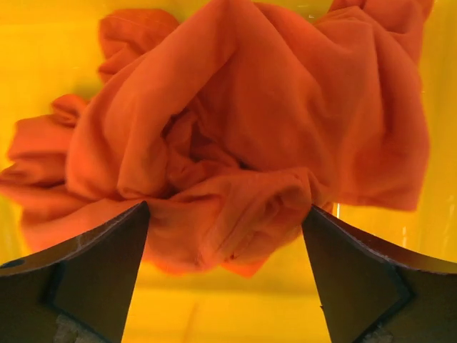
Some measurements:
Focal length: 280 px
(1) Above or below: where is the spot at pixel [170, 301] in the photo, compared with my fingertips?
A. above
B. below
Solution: B
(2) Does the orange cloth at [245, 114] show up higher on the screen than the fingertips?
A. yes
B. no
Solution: A
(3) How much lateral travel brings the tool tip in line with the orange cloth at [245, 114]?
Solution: right 11 mm
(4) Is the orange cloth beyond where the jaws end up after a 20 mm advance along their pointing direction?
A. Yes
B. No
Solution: A
